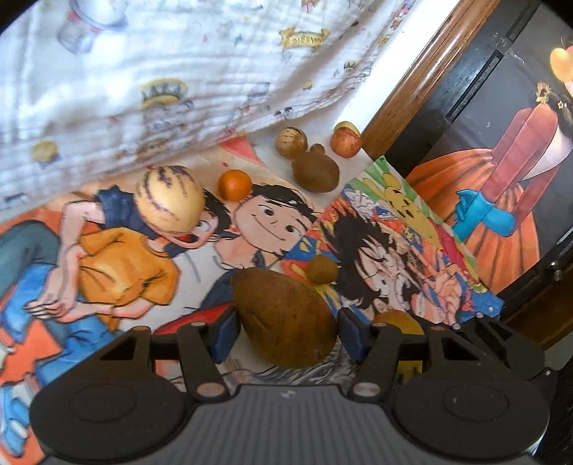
### Guess how far the brown pear at <284, 318> is from the lens. (in millimetres)
125 mm

### So how far away from us is the cartoon-printed cloth at <118, 272> in this picture in millimetres?
145 mm

### Depth estimate for the red apple at <345, 141>, please. (in millimetres)
480 mm

### Which is the closer of the two, the small brown fruit at <322, 270> or the big brown fruit at <315, 172>?
the small brown fruit

### Work out which of the point at <90, 101> and the striped yellow melon at <170, 202> is closer to the camera.
the point at <90, 101>

### What's nearer the camera in this picture, the point at <276, 20> or the point at <355, 150>?
the point at <276, 20>

### I want the one farther from the camera, the point at <400, 231> or the point at <465, 261>.
the point at <465, 261>

### In this image, is the point at <327, 202> over 170 mm away from the camera?
yes

